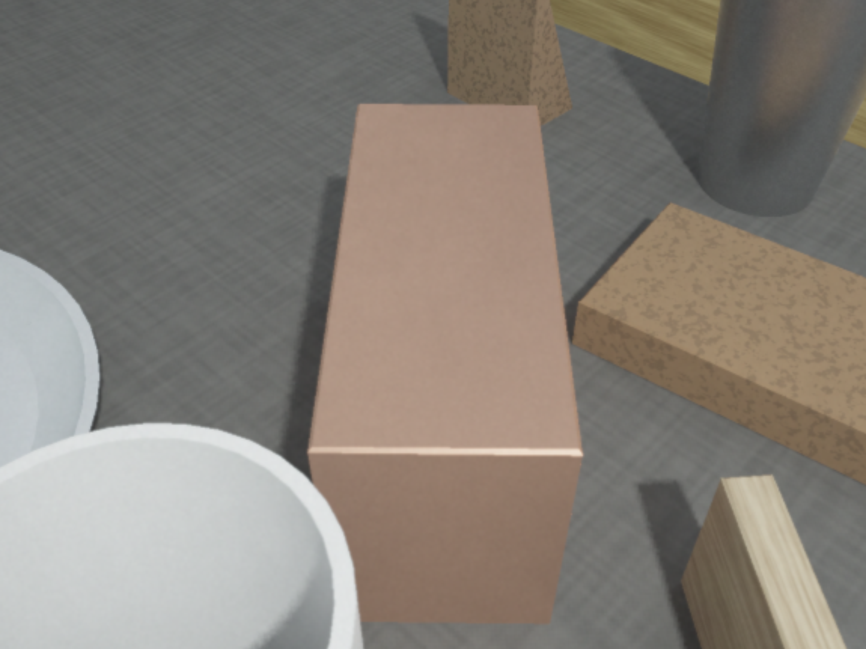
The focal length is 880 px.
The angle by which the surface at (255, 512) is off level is 90 deg.
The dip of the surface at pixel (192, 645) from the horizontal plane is 90 deg.
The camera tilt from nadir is 46 deg.
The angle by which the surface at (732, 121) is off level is 84 deg.
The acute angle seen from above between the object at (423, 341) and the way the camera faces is 1 deg.
